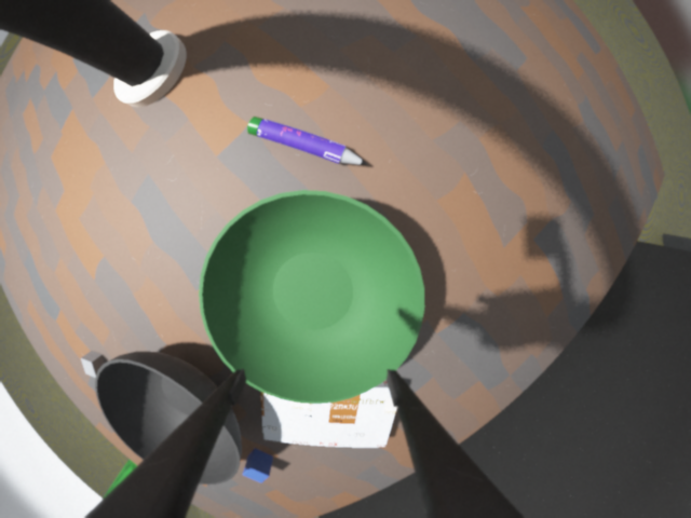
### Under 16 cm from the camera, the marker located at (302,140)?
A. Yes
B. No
B

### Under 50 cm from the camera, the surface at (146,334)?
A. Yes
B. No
A

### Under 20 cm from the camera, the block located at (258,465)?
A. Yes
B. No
B

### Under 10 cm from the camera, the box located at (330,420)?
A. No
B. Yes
A

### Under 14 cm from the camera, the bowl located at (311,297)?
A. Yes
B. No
B

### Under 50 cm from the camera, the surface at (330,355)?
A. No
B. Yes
B

